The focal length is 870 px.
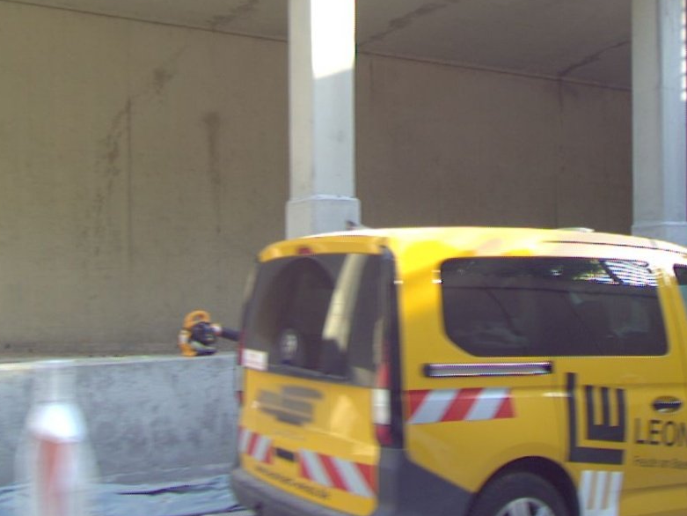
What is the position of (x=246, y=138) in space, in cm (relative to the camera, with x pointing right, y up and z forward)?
(-134, 156, 1189)

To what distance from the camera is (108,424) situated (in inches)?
236

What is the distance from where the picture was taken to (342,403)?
3973mm

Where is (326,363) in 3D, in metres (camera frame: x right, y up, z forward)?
(-0.08, -0.47, 4.00)

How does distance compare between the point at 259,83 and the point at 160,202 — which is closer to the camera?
the point at 160,202

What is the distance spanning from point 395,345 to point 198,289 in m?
8.03

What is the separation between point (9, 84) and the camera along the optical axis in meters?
10.2

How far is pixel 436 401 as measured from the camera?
12.4 ft

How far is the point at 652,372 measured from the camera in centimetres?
449

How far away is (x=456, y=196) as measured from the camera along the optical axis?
13.7 m

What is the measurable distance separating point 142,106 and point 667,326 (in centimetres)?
811

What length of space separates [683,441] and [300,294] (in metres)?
2.18

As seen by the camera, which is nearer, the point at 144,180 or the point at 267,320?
the point at 267,320

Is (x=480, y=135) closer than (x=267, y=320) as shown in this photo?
No

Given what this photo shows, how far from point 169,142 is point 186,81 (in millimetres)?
834

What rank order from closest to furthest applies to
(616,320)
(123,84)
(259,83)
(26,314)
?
(616,320), (26,314), (123,84), (259,83)

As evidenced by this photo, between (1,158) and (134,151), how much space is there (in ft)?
5.38

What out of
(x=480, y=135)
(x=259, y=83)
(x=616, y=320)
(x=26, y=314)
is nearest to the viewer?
(x=616, y=320)

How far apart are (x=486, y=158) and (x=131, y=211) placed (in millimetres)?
5918

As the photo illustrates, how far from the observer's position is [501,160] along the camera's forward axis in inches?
562

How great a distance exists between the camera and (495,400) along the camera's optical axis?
12.9 ft

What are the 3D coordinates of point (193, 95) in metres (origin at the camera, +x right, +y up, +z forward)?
(-2.00, 2.06, 11.49)

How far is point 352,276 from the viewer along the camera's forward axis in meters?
3.94
